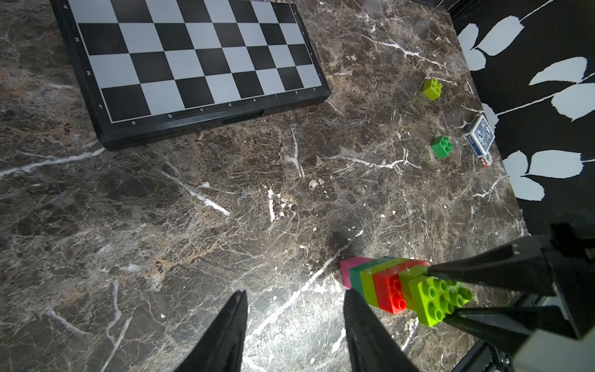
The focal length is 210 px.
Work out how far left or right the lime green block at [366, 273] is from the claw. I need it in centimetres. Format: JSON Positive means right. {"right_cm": 8.2}
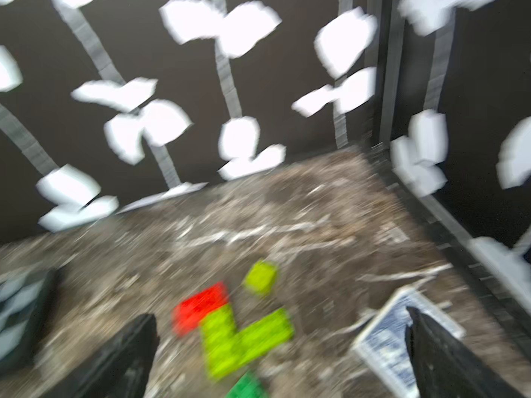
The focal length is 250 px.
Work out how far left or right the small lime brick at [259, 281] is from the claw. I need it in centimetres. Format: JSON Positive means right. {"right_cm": -3.0}
